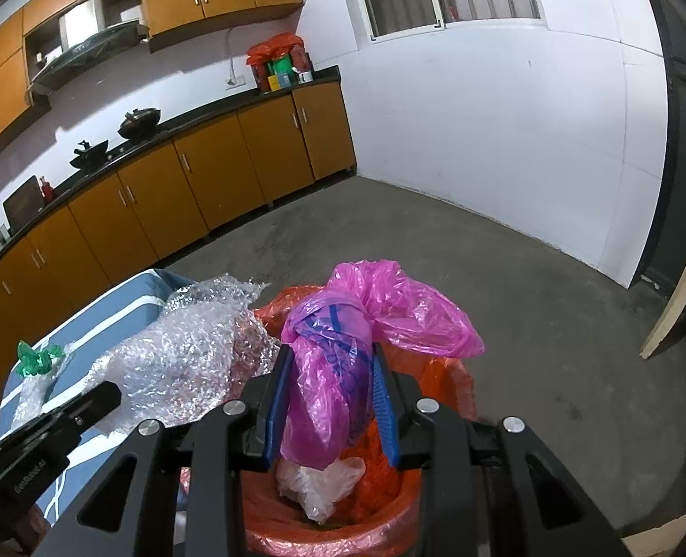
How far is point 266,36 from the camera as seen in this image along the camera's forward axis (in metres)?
1.683

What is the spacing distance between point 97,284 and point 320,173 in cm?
171.8

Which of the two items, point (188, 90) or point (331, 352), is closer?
point (331, 352)

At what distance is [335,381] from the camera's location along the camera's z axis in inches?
3.98

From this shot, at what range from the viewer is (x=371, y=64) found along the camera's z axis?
1.389 meters

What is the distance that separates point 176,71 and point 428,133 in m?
1.850

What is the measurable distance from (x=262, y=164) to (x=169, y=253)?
2.703 feet

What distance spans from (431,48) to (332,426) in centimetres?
155.6

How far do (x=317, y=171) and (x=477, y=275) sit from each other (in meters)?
1.360

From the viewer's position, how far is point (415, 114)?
1.374 meters

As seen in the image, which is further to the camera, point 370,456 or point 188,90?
point 188,90

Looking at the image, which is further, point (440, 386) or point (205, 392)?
point (440, 386)

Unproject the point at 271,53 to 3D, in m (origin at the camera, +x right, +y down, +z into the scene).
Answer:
(-0.509, -1.664, 1.608)

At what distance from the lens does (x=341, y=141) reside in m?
1.926

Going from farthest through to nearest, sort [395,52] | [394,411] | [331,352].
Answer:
[395,52] > [331,352] > [394,411]

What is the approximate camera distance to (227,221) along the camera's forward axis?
1.743 meters

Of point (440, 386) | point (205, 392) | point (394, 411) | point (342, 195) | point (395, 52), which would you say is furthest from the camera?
point (342, 195)

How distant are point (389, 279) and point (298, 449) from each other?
0.086m

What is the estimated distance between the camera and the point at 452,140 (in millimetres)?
1277

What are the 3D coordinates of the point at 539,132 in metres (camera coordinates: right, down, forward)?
(0.803, -0.588, 0.861)

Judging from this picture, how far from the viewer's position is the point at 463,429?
64 millimetres

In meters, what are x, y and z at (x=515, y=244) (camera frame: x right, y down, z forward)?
(0.784, -0.156, 1.144)

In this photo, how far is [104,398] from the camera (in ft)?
0.392
